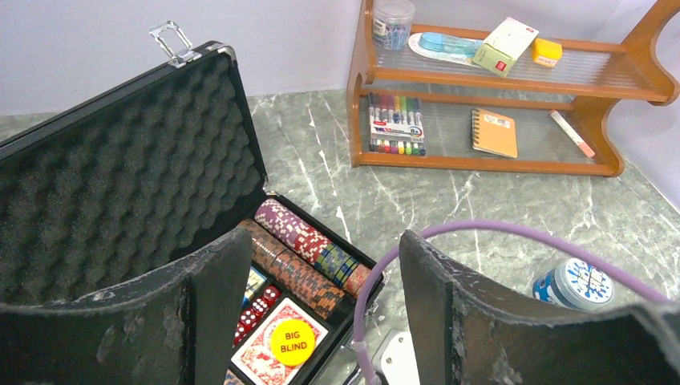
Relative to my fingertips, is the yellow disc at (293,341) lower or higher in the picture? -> Lower
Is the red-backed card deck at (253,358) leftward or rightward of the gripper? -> Left
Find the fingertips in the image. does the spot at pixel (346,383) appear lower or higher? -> Lower
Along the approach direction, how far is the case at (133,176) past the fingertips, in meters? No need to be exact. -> 0.14 m
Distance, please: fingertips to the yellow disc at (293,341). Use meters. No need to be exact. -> 0.28 m
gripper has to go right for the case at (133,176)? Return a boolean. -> False
